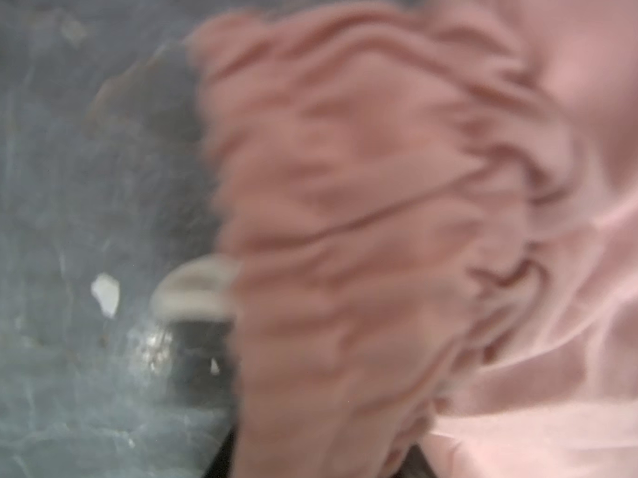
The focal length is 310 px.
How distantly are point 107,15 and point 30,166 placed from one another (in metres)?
0.04

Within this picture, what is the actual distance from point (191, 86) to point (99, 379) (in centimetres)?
7.7

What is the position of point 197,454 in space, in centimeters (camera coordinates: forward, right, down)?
(10.0, -3.8, 6.3)

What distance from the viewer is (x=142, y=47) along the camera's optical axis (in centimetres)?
6.7

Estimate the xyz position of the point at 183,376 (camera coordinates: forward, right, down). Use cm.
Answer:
(9.2, -3.9, 3.7)

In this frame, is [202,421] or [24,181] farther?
[202,421]

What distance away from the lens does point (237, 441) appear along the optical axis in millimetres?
76

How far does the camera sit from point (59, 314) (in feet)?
0.26

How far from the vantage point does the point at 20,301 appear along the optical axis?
7.7 cm

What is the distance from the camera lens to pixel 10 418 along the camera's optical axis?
0.09 m

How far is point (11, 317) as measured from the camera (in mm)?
78

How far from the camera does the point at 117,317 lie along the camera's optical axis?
83mm

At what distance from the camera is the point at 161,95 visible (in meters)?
0.07

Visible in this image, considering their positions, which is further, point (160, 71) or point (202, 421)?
point (202, 421)

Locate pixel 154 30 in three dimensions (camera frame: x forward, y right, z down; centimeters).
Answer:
(6.7, -3.6, -4.3)

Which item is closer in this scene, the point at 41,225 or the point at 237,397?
the point at 41,225

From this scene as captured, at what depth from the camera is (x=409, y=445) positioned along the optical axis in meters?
0.08

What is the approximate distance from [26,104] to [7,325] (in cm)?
5.1

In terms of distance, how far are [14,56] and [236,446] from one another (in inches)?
3.65
